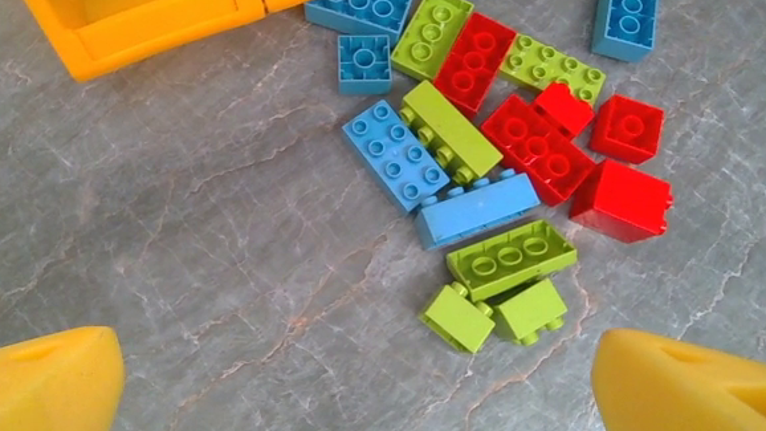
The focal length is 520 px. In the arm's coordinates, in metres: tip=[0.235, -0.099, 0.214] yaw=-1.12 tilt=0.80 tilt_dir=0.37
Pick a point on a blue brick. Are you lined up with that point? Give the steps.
Blue brick: at (390, 155)
Going straight down, the gripper lands at: (333, 347)
Error right in the picture ≈ 0.032 m
Error up in the picture ≈ 0.106 m
Picture right, in the arm's axes = (cos(yaw), sin(yaw)) = (cos(-1.12), sin(-1.12)) = (0.436, -0.900)
Picture up, in the arm's axes = (-sin(yaw), cos(yaw)) = (0.900, 0.436)
Move = error right · picture right + error up · picture up = 0.032 · (0.436, -0.900) + 0.106 · (0.900, 0.436) = (0.109, 0.017) m
Target = tip + move = (0.235, -0.099) + (0.109, 0.017) = (0.344, -0.082) m
Distance to move = √(0.109² + 0.017²) = 0.110 m
Lined up (within 0.02 m)? 0.110 ≥ 0.02, so no
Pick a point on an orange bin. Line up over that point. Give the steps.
Orange bin: at (133, 39)
Going straight down, the gripper lands at: (333, 347)
Error right in the picture ≈ -0.118 m
Error up in the picture ≈ 0.169 m
Picture right, in the arm's axes = (cos(yaw), sin(yaw)) = (cos(-1.12), sin(-1.12)) = (0.436, -0.900)
Picture up, in the arm's axes = (-sin(yaw), cos(yaw)) = (0.900, 0.436)
Move = error right · picture right + error up · picture up = -0.118 · (0.436, -0.900) + 0.169 · (0.900, 0.436) = (0.101, 0.180) m
Target = tip + move = (0.235, -0.099) + (0.101, 0.180) = (0.336, 0.081) m
Distance to move = √(0.101² + 0.180²) = 0.206 m
Lined up already (within 0.02 m)? 0.206 ≥ 0.02, so no
